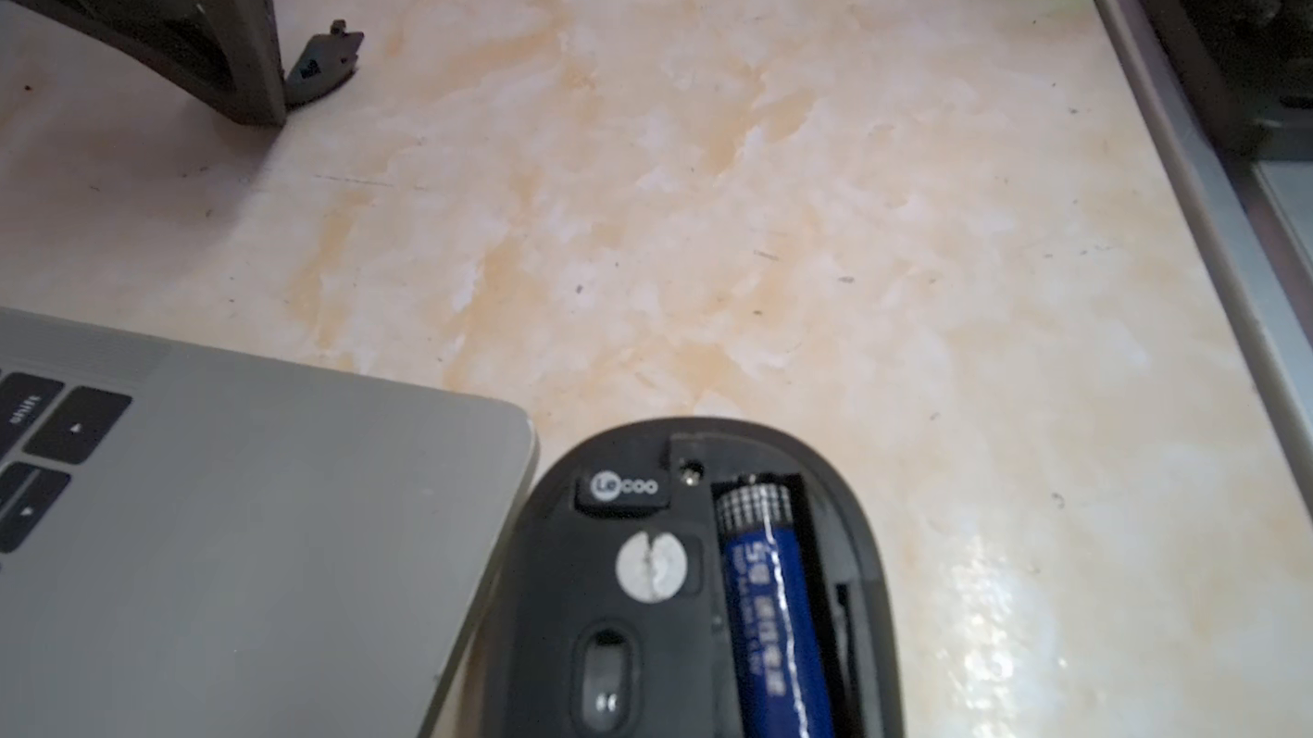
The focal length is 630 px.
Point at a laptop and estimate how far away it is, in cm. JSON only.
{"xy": [145, 556], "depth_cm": 12.0}
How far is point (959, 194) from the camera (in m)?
0.173
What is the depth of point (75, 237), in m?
0.179
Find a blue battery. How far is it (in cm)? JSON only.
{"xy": [787, 710], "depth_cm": 8.1}
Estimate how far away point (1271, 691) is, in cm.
10.6
